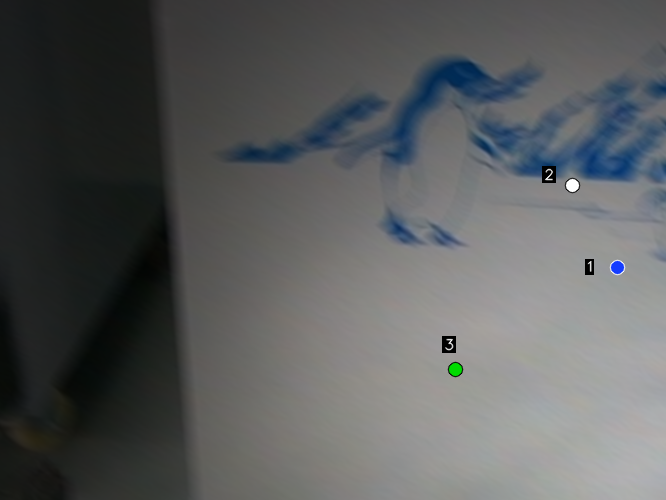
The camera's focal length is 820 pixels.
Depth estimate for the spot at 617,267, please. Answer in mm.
556 millimeters
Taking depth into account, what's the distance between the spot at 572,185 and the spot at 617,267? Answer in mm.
68 millimeters
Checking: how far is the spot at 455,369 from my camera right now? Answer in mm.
600 millimeters
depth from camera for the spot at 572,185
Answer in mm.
537 millimeters
